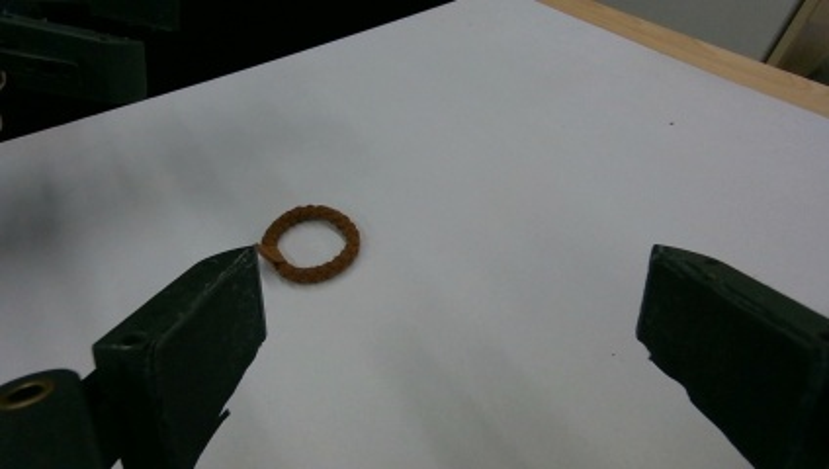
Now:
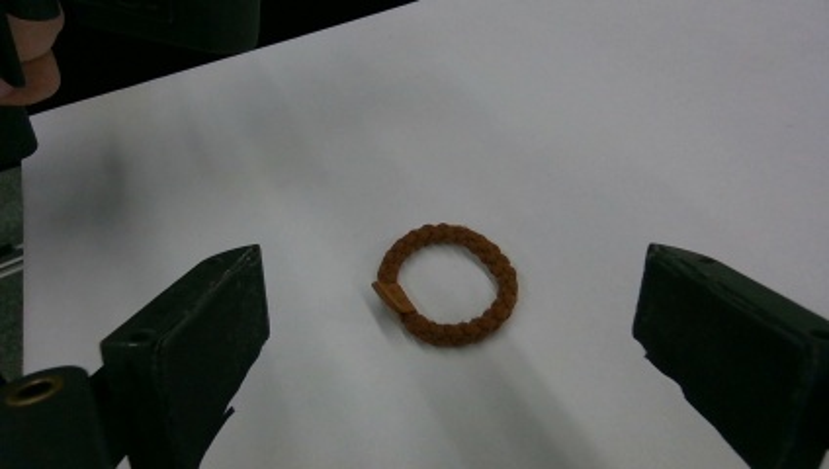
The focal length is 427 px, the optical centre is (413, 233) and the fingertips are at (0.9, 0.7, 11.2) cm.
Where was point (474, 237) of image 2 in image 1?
[331, 212]
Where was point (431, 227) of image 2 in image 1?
[301, 208]
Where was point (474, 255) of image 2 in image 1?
[331, 224]
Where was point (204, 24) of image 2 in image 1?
[103, 85]
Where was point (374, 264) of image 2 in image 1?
[259, 235]
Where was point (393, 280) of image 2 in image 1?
[273, 244]
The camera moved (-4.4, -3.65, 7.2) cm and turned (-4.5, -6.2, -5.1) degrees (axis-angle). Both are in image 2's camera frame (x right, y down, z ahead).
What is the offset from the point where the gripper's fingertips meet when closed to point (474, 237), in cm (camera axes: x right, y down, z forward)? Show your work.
In image 1: (331, 212)
Lens distortion: small
With the camera's turn undone = (331, 212) rotated by (4.5, 6.2, 5.1) degrees = (381, 174)
Parallax in x = 381 − 474 = -93 px
Pixels from centre = 381 − 413 = -32 px
Depth = (focal length × move right − pixels from centre × move ahead) ÷ parallax = (427 × (-4.4) − (-32) × 7.2) ÷ (-93) = (-1878.8 − (-230.4)) ÷ (-93) = -1648.4 ÷ (-93) = 17.7 cm
Right of the camera = (x − centre x) × depth ÷ focal length = (474 − 413) × 17.7 ÷ 427 = 2.5 cm
Down from the camera = (y − centre y) × depth ÷ focal length = (237 − 233) × 17.7 ÷ 427 = 0.2 cm
From the fingertips = (right, down, depth) − fingertips = (2.5, 0.2, 17.7) − (0.9, 0.7, 11.2) = (1.6, -0.5, 6.5) cm
If I closed now, would that point be between the fingertips? no
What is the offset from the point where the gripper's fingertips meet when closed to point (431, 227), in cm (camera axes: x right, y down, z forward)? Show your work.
In image 1: (301, 208)
Lens distortion: small
With the camera's turn undone = (301, 208) rotated by (4.5, 6.2, 5.1) degrees = (353, 167)
Parallax in x = 353 − 431 = -78 px
Pixels from centre = 353 − 413 = -60 px
Depth = (focal length × move right − pixels from centre × move ahead) ÷ parallax = (427 × (-4.4) − (-60) × 7.2) ÷ (-78) = (-1878.8 − (-432)) ÷ (-78) = -1446.8 ÷ (-78) = 18.5 cm
Right of the camera = (x − centre x) × depth ÷ focal length = (431 − 413) × 18.5 ÷ 427 = 0.8 cm
Down from the camera = (y − centre y) × depth ÷ focal length = (227 − 233) × 18.5 ÷ 427 = -0.3 cm
From the fingertips = (right, down, depth) − fingertips = (0.8, -0.3, 18.5) − (0.9, 0.7, 11.2) = (-0.1, -1.0, 7.3) cm
If I closed now, would that point be between the fingertips? no
